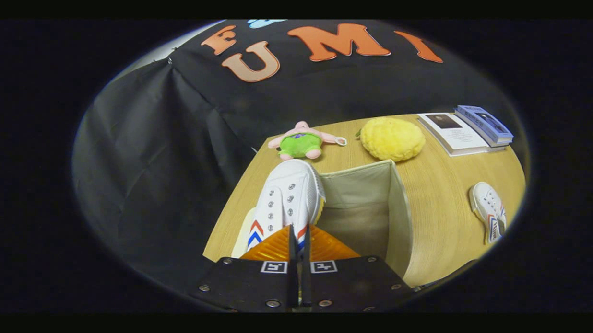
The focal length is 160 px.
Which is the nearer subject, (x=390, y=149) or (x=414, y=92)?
(x=390, y=149)

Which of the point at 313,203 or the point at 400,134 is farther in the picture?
the point at 400,134

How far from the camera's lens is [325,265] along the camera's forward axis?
0.07 meters

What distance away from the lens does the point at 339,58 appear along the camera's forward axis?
0.48 m

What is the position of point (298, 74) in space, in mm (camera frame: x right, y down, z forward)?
(7, -476, 593)

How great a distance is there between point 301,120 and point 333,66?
1.196 ft

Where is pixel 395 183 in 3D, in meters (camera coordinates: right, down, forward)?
(0.132, 0.025, 0.180)

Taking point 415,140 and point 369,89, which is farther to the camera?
point 369,89

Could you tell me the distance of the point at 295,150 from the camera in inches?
18.57

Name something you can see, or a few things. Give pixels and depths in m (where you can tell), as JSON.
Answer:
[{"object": "wooden table", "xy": [439, 233]}, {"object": "plush toy", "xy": [302, 141], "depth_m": 0.456}, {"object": "open storage box", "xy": [400, 204]}, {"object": "yellow cushion", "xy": [392, 138], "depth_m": 0.290}]

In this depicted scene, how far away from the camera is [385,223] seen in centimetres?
22.9

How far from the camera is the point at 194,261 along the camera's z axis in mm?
598

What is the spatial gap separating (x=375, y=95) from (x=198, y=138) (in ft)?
3.25

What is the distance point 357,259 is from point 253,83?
842mm

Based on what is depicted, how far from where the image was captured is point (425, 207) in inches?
8.81

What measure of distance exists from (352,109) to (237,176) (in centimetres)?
86.9

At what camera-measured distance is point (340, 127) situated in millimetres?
594

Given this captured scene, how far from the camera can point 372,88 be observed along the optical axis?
0.56m
